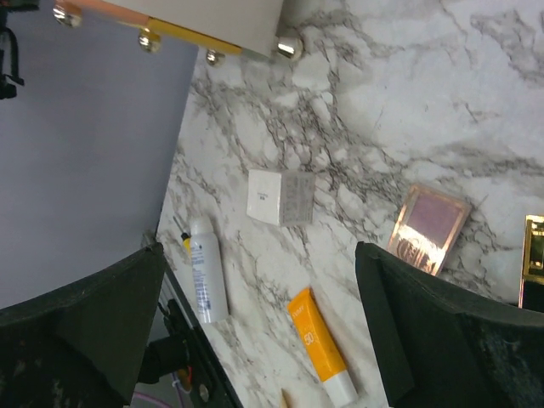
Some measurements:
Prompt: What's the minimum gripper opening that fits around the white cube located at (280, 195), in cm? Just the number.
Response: 7.1

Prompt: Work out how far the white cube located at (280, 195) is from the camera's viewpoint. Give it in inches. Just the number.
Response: 13.1

